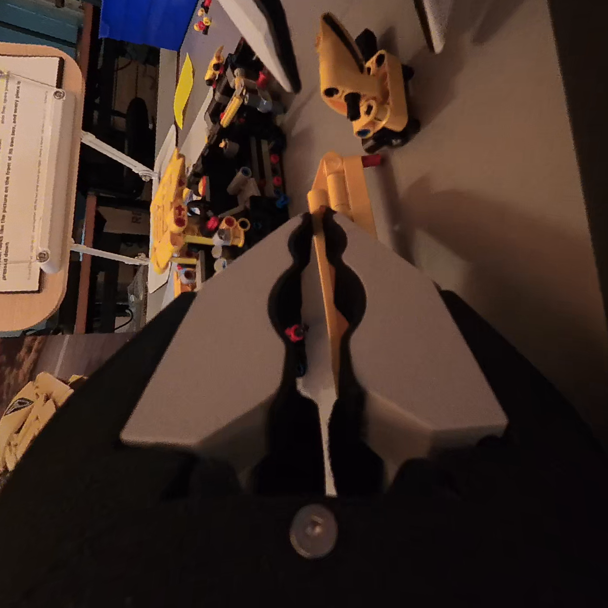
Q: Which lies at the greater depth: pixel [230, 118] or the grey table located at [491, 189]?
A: pixel [230, 118]
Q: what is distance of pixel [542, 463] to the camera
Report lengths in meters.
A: 0.063 meters
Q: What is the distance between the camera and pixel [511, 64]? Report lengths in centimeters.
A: 10.9 centimeters
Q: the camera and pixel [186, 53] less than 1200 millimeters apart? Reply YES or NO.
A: YES
